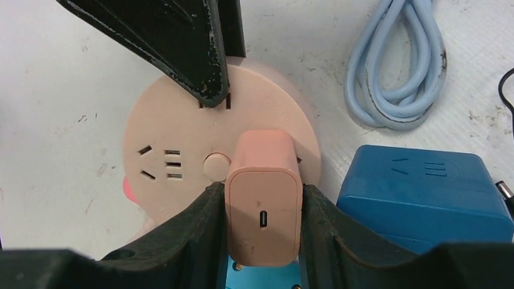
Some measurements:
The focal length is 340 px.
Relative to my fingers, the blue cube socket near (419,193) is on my right.
